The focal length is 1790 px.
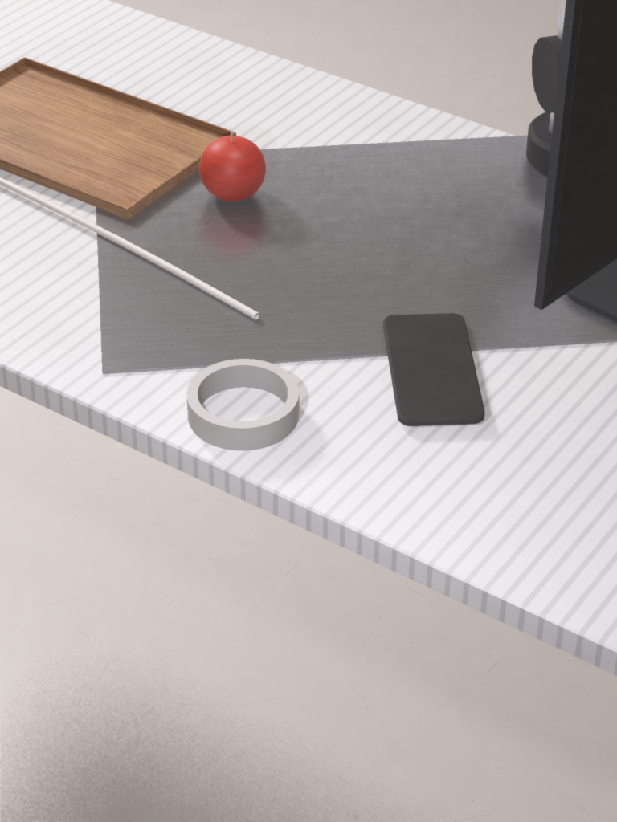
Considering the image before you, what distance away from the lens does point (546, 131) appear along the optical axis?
181.0 centimetres

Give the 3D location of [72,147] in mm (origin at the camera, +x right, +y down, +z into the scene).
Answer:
(-243, -272, 1841)

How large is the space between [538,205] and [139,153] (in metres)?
0.41

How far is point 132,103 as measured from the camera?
191.3 cm

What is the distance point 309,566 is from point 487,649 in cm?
30.8

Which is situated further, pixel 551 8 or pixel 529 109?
pixel 551 8

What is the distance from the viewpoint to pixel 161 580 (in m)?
2.69

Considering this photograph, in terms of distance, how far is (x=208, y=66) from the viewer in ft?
6.54

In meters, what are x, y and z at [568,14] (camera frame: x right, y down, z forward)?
(0.188, -0.287, 1.294)

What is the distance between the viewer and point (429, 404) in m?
1.50

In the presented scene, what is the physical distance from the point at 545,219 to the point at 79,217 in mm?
523

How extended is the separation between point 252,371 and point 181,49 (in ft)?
2.06

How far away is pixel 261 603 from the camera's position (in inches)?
104.29

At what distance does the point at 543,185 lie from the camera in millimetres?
1794

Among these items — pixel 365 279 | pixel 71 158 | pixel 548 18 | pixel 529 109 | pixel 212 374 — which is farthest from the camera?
pixel 548 18

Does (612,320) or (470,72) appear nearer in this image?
(612,320)

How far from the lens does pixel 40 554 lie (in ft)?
8.95

